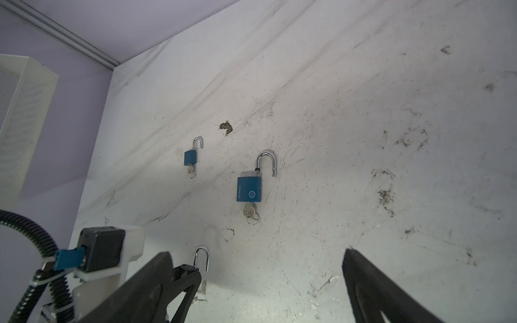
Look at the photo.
> Need the left-right offset of the dark stain at pixel 225,126 wrt the fingertips. Use centimeters.
left by 5.1
> how far is the padlock at pixel 191,155 away from the gripper tips
Use centimeters. Digits only.
28.3
> the depth at the dark stain at pixel 225,126? Use centimeters. Digits only.
33.3
